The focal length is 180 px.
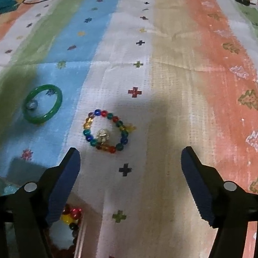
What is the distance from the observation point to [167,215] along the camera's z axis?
0.181 metres

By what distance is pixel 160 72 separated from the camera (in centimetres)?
27.5

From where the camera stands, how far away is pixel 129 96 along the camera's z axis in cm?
26.0

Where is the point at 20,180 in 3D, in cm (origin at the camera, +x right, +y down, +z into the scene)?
(-14.6, 7.5, 20.9)

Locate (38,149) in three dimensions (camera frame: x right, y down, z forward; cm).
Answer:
(-12.6, 3.2, 23.1)

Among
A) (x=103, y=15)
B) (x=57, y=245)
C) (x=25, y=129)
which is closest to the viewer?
(x=57, y=245)

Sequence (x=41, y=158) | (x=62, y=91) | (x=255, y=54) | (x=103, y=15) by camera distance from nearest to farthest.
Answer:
(x=41, y=158), (x=62, y=91), (x=255, y=54), (x=103, y=15)

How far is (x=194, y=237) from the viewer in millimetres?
165

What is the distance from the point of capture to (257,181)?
18.9cm

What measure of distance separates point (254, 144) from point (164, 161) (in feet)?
0.442

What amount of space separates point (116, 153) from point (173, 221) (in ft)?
0.347

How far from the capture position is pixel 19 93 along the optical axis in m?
0.281

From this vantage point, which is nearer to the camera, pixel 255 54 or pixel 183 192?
pixel 183 192

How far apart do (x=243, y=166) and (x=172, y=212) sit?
0.112 metres

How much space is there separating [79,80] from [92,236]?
0.756 ft

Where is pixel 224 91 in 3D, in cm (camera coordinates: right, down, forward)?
(15.1, -5.6, 25.3)

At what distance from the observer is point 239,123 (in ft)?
0.750

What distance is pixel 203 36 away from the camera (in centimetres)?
32.5

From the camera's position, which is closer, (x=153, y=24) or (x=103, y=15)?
(x=153, y=24)

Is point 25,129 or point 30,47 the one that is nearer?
point 25,129

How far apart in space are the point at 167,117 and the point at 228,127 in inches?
3.56

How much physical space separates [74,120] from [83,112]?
0.017 m

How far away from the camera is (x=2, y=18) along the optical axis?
0.469 metres
